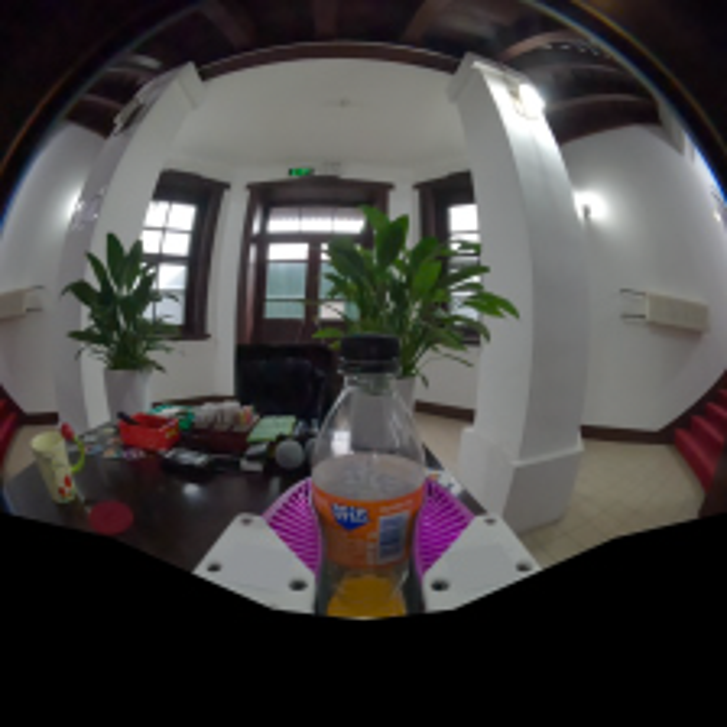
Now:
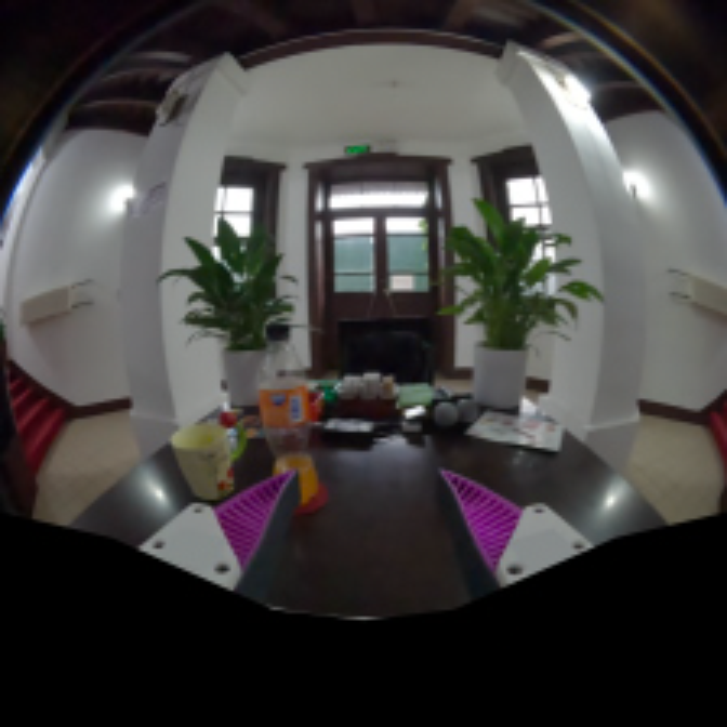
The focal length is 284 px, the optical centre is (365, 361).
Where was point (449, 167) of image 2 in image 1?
[390, 192]
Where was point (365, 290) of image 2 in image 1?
[294, 317]
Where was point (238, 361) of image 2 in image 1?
[113, 380]
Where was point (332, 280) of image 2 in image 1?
[262, 306]
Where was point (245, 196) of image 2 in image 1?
[187, 214]
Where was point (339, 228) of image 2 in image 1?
[274, 252]
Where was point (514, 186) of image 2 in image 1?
[456, 213]
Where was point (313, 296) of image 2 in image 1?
[241, 321]
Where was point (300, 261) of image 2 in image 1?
[231, 283]
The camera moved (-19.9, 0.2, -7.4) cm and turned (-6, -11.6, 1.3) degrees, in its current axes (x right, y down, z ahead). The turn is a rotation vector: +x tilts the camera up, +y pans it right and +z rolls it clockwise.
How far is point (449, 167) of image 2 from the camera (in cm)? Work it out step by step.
Match in image 1: (390, 192)
Lens distortion: too large to triangulate
Depth by eye ≈ 289.4 cm
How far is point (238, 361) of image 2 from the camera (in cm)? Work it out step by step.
Match in image 1: (113, 380)
Lens distortion: too large to triangulate
Depth by eye ≈ 69.2 cm
